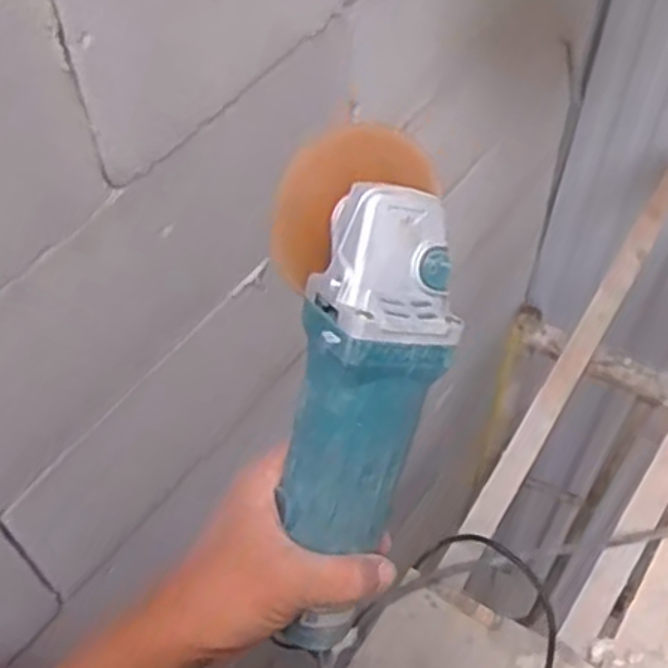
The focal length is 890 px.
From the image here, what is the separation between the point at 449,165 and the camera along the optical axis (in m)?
1.172

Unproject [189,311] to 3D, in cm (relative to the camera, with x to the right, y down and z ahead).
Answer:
(-13.3, -2.0, 82.7)

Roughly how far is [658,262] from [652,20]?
17.27 inches

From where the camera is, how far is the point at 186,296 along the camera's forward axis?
0.810m

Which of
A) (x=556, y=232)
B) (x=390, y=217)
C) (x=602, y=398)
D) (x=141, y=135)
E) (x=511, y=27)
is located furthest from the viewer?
(x=602, y=398)

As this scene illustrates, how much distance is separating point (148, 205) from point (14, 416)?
0.192 meters

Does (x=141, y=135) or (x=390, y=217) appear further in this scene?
(x=141, y=135)

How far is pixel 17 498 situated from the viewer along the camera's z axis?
2.426 feet

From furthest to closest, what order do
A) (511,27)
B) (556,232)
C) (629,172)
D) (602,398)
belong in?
(602,398) > (556,232) > (629,172) > (511,27)

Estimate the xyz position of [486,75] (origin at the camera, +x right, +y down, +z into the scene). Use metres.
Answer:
(0.193, -0.326, 1.150)

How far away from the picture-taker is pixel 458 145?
3.850 ft

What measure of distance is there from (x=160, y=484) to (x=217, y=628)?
0.486 meters

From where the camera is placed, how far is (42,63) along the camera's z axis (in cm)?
54.8

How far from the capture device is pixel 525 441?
107.5cm

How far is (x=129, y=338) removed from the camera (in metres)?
0.768

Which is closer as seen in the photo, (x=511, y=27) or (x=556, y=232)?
(x=511, y=27)

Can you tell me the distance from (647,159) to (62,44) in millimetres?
1181

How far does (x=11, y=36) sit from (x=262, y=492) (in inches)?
11.60

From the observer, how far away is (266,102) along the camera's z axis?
761 millimetres

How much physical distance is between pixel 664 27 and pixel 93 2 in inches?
40.84

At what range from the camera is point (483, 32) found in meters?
1.083

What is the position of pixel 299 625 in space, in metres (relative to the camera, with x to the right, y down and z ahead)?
(-0.019, 0.161, 0.485)

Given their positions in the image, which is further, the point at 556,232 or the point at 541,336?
the point at 556,232
